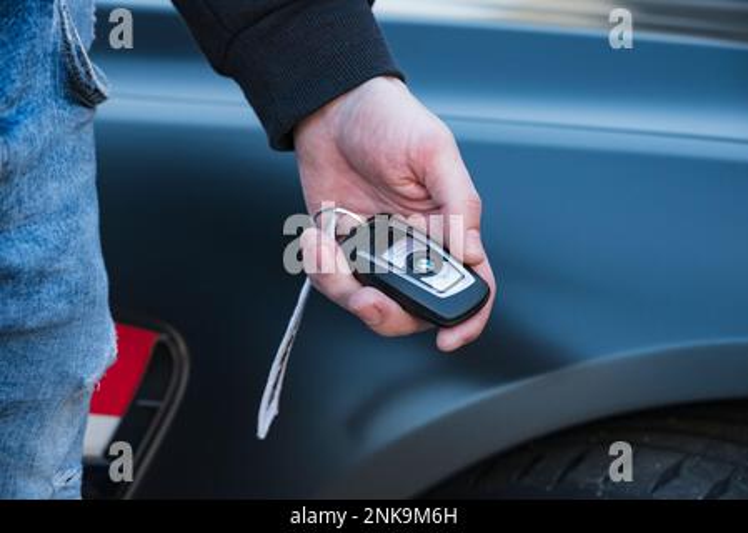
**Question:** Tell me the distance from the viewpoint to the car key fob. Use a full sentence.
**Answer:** In camera coordinates, the car key fob has a depth of 0.823 m.

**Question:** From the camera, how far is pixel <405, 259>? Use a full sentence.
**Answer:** Along the camera's viewing axis, pixel <405, 259> is 0.827 m out.

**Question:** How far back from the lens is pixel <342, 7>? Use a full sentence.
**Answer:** Pixel <342, 7> lies at roughly 0.839 m from the camera.

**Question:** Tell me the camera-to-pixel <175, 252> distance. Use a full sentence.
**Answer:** From the lens, pixel <175, 252> is about 0.944 m away.

